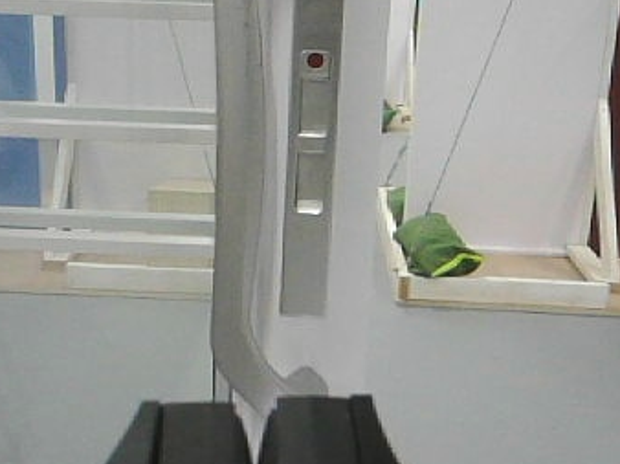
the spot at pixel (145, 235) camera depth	0.65 m
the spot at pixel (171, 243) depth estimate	0.63 m
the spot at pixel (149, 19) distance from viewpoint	0.62 m
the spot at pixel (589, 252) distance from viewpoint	3.28 m
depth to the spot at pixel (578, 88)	3.15 m
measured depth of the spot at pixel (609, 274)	3.10 m
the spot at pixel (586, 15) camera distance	3.07 m
